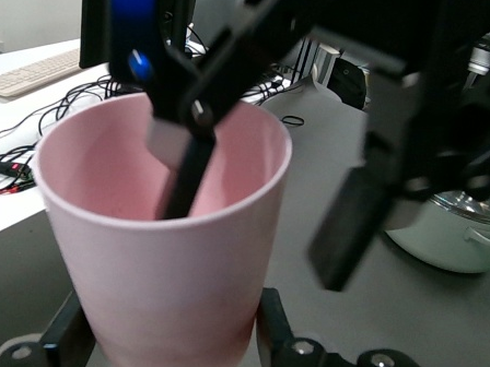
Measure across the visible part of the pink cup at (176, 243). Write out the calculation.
Physical span ≈ 5.7 cm
Edge pixels: (50, 218), (267, 262)
Span in pixels = sqrt((267 - 50)^2 + (262 - 218)^2) = 221 px
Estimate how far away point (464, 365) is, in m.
0.615
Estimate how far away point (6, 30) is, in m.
2.323
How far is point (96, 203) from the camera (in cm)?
14.0
